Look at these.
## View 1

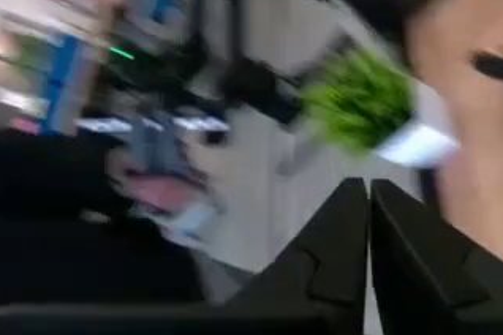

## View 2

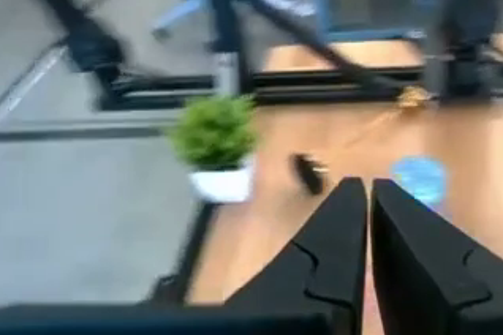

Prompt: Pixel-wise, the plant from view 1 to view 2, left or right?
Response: left

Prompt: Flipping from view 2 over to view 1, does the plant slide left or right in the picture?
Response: right

